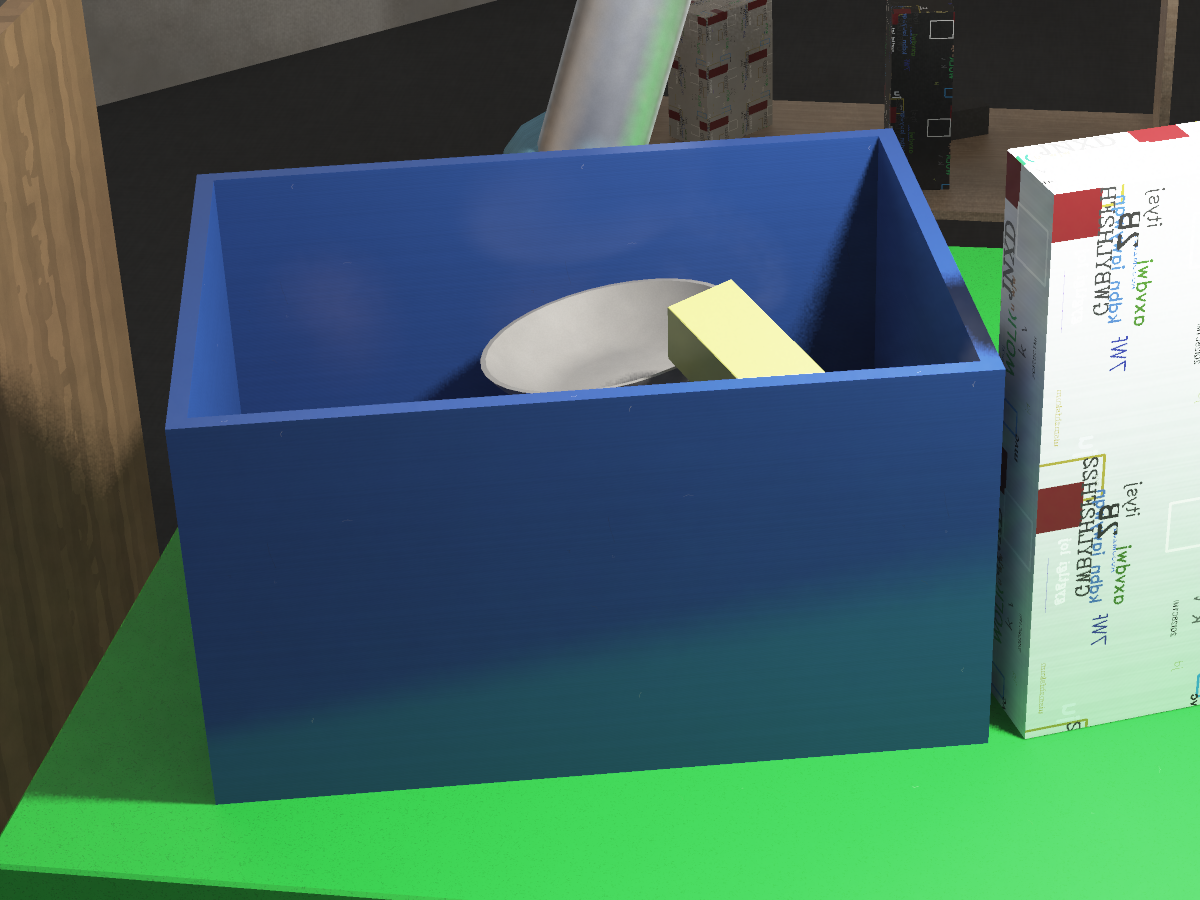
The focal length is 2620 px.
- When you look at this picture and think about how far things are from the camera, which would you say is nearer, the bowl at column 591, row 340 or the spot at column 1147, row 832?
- The spot at column 1147, row 832
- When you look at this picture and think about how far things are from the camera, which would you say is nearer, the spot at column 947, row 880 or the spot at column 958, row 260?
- The spot at column 947, row 880
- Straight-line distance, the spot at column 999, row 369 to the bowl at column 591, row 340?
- 0.3 metres
